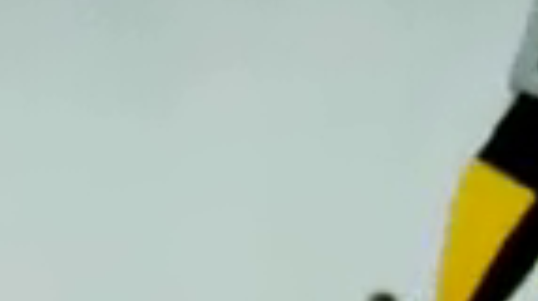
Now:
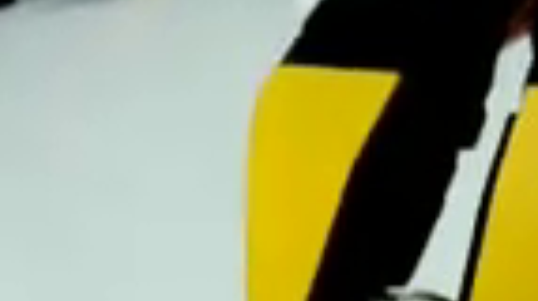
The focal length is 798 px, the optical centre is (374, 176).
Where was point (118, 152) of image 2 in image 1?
[275, 52]
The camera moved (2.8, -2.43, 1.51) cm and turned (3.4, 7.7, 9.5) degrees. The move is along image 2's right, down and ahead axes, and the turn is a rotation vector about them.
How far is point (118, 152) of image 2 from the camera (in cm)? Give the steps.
Same point in image 1: (275, 52)
Lens distortion: too large to triangulate
Estimated depth ≈ 66.6 cm
